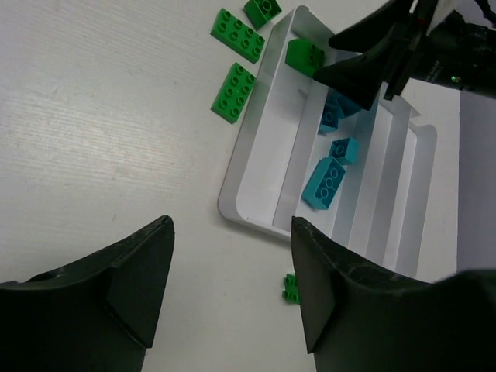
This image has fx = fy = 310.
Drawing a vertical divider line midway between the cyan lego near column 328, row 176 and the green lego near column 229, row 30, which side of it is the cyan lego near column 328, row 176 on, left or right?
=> Right
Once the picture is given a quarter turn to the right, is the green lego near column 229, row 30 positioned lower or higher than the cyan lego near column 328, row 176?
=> Higher
